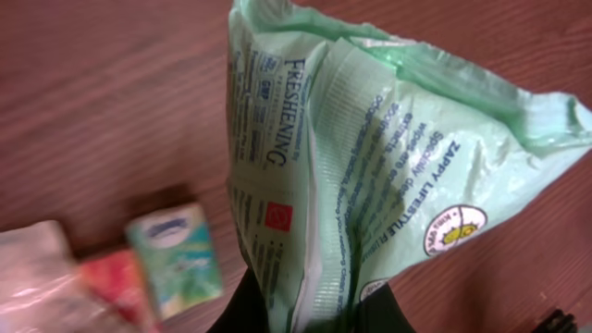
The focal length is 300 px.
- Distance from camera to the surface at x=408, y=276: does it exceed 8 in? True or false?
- True.
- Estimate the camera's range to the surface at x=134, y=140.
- Roughly 9.1 in.
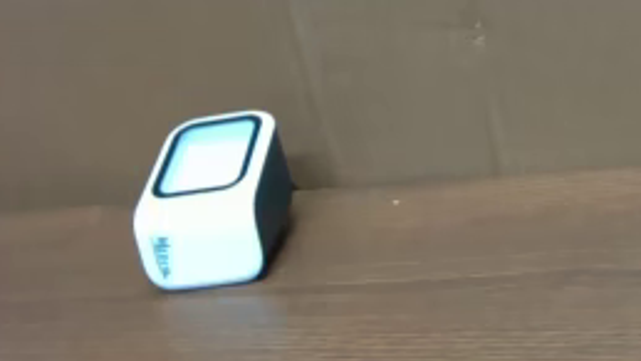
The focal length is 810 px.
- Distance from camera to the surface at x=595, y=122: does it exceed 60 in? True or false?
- False.
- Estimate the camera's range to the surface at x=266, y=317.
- Roughly 20.9 in.
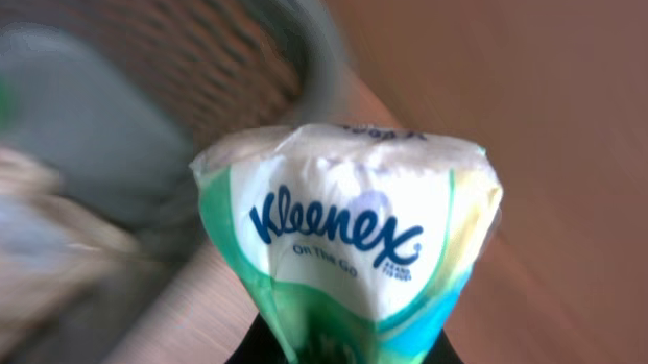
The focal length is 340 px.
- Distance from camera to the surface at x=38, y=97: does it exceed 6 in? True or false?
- True.
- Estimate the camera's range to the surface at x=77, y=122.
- Roughly 14.0 in.
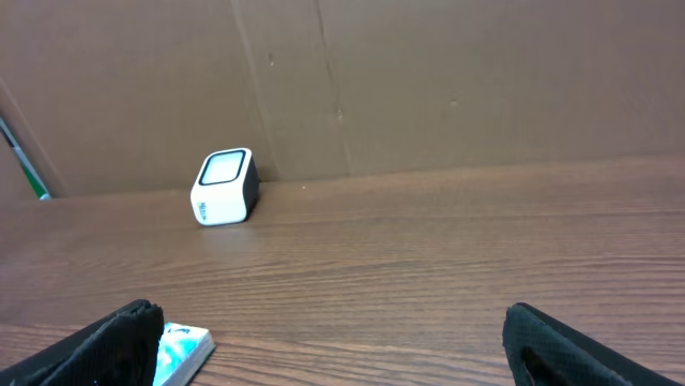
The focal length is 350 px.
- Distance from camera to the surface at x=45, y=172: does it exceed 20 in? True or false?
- True.
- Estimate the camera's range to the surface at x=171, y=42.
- Roughly 24.8 in.
